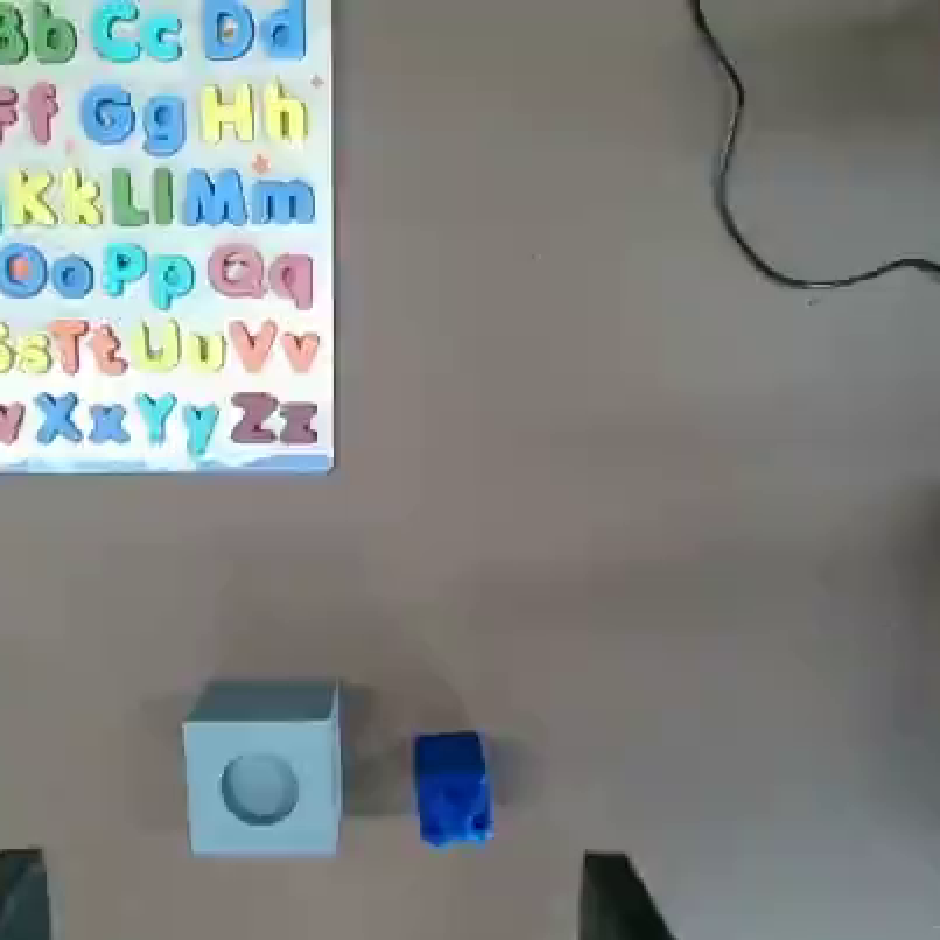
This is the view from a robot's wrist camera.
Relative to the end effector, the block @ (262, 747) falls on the left.
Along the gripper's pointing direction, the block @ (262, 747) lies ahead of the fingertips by 39 centimeters.
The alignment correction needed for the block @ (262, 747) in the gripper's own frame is 6 centimeters left and 11 centimeters down.
